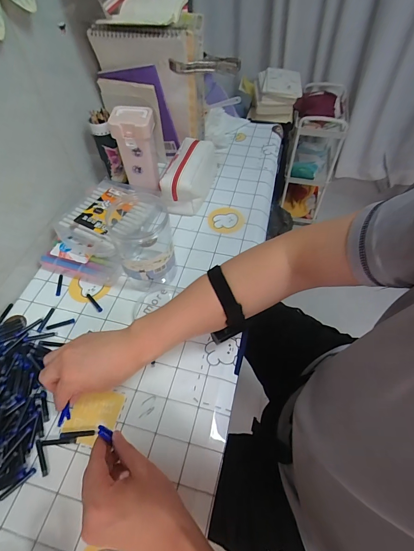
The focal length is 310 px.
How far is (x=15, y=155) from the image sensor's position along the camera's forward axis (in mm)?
541

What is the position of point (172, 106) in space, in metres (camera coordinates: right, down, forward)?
(-0.079, -0.388, 0.702)

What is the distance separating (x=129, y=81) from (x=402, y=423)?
2.515 ft

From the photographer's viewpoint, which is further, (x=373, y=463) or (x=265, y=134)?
(x=265, y=134)

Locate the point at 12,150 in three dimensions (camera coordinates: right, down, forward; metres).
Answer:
(-0.338, -0.218, 0.534)

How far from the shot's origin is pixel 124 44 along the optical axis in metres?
0.617

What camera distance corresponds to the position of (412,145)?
1605mm

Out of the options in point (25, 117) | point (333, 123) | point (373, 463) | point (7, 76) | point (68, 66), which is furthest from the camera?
point (333, 123)

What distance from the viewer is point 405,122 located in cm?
167.4

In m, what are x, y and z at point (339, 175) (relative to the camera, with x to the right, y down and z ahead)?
(0.833, -0.628, 1.924)

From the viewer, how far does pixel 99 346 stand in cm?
40.2

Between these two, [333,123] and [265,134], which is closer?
[265,134]

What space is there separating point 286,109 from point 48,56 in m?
1.058

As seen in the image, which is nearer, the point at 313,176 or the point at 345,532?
the point at 345,532

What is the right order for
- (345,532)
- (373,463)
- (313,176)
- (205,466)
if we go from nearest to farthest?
(373,463) → (345,532) → (205,466) → (313,176)

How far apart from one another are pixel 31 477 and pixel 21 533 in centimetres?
5.6

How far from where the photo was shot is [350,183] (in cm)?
182.1

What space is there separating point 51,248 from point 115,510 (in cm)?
48.3

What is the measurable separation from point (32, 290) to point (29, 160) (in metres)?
0.244

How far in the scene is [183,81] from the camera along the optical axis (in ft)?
2.183

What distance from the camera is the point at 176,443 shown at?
1.389ft

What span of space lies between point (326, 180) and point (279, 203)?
0.271 meters

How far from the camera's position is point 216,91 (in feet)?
4.010
